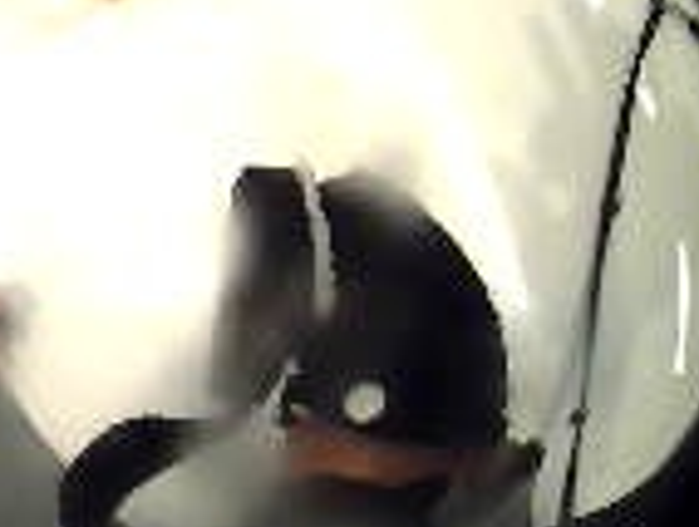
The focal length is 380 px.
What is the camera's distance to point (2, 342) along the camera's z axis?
9.88 inches

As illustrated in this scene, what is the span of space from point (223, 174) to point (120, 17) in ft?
0.53

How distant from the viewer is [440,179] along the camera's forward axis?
0.24 meters

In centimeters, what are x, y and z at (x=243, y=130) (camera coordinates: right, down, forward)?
(-6.4, -8.5, 23.7)

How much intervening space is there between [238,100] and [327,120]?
0.197 ft

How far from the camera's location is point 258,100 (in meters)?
0.23

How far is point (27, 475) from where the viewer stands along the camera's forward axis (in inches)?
9.40

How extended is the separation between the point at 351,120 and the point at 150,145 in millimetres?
140

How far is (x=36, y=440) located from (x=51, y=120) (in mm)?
301

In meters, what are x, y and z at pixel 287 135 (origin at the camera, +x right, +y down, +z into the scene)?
(-0.035, -0.079, 0.238)

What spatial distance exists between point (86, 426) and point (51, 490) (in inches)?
2.79

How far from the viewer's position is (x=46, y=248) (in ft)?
0.80

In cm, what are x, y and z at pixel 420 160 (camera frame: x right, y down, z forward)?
(4.5, -5.8, 24.2)

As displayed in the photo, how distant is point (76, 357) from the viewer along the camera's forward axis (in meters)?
0.25

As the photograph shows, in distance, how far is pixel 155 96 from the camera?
231 mm

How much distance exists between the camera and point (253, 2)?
0.740ft

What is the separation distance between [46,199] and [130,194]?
0.08 metres

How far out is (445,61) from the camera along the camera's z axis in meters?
0.23
